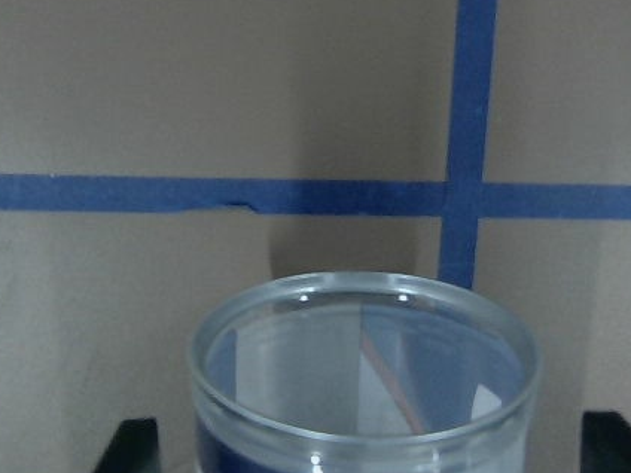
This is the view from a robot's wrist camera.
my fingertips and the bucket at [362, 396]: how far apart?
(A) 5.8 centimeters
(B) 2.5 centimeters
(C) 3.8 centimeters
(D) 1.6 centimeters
(C) 3.8 centimeters
